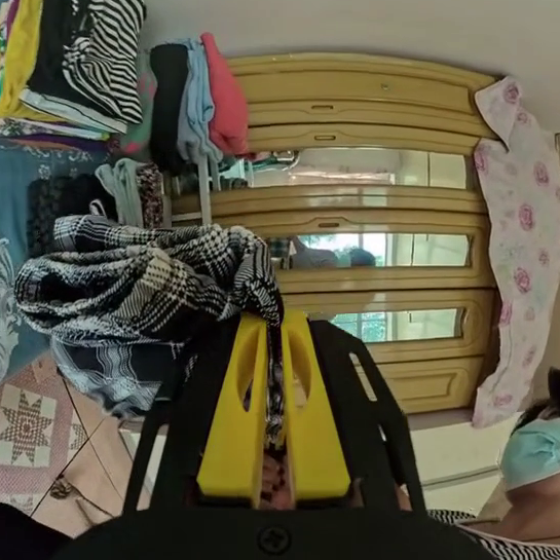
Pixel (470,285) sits 1.52 m from the camera.
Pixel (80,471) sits 1.28 m from the camera.
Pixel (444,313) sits 1.60 m from the camera.
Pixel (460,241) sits 1.47 m from the camera.
